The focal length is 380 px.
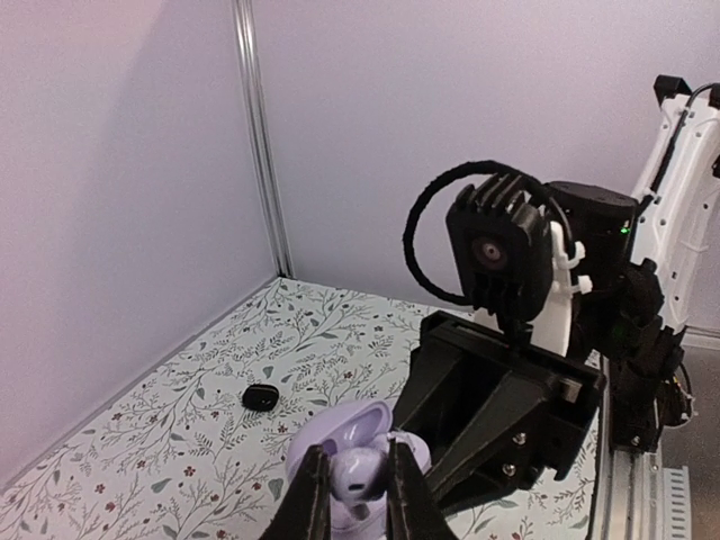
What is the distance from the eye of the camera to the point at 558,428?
146mm

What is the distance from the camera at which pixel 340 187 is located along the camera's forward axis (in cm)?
79.2

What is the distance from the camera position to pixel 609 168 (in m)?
0.518

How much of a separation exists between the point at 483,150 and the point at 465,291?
53.4 cm

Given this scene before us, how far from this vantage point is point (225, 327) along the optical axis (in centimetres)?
73.0

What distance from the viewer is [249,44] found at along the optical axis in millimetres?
728

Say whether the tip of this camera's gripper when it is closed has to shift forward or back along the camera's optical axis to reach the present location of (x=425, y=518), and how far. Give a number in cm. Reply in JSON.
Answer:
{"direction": "back", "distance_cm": 3.2}

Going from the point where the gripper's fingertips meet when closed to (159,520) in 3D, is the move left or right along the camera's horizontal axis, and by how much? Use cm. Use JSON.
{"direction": "left", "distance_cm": 24.0}

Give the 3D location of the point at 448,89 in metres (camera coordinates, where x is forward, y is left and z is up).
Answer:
(0.599, -0.157, 0.300)

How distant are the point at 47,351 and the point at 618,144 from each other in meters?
0.961

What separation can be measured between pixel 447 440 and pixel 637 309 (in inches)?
6.48

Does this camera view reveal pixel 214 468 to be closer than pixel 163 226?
Yes

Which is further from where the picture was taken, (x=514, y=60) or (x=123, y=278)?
(x=123, y=278)

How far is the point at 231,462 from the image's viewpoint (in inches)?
17.24

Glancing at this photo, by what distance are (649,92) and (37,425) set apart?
3.615ft

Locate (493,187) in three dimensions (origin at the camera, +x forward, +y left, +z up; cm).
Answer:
(12.6, -4.8, 2.7)

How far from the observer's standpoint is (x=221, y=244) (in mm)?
779

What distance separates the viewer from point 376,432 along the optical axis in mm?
125

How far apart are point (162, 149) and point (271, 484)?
0.578m

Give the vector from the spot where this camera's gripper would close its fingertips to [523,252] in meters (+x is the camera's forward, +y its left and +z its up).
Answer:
(0.027, -0.056, 0.056)

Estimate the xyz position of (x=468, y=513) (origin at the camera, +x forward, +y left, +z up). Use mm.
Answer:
(346, -122, -271)

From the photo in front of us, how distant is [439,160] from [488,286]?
0.566m

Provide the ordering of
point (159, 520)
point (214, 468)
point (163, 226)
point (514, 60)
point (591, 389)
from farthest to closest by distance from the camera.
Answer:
1. point (163, 226)
2. point (514, 60)
3. point (214, 468)
4. point (159, 520)
5. point (591, 389)

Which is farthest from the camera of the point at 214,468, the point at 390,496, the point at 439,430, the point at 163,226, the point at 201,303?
the point at 201,303

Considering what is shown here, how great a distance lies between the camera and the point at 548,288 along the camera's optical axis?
136mm

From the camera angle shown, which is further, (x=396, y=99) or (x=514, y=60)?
(x=396, y=99)

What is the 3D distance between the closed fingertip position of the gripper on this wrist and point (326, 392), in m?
0.480
